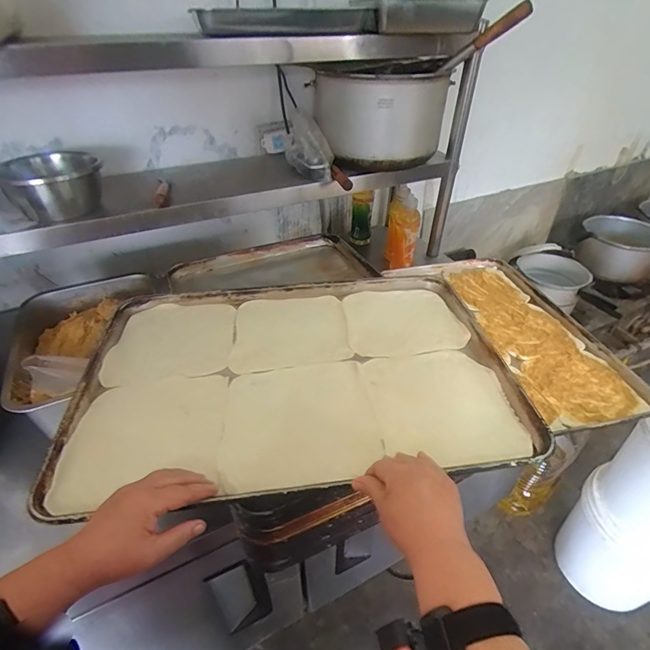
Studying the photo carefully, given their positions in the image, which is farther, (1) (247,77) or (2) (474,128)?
(2) (474,128)

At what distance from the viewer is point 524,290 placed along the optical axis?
3.604 ft

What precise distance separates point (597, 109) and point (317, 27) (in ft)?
4.69

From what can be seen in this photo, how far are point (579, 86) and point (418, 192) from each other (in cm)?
80.9

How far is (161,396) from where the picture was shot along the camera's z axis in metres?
0.56

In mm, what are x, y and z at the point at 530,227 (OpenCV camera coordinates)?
(991, -471, 1921)

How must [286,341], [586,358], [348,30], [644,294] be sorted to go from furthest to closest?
[644,294] > [586,358] > [348,30] > [286,341]

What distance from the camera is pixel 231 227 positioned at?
120.4cm

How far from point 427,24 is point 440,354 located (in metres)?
0.70

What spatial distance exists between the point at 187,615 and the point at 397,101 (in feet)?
3.73

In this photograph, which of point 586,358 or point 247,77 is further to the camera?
point 247,77

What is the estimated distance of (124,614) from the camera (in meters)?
0.62

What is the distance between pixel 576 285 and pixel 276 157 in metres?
1.31

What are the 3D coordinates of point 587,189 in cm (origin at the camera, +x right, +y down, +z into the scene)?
(129.2, -66.4, 196.0)

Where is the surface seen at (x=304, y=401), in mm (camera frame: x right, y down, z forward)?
(-29, 108, 562)

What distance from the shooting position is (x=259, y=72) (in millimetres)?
981

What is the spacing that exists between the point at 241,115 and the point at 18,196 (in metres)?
0.59

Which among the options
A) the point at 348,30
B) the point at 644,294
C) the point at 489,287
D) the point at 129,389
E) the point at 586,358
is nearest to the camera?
the point at 129,389

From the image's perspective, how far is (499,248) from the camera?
185.9 cm

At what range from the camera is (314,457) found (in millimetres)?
484

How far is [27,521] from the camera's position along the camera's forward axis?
64.5cm

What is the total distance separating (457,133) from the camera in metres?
1.07

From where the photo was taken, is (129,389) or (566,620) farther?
(566,620)
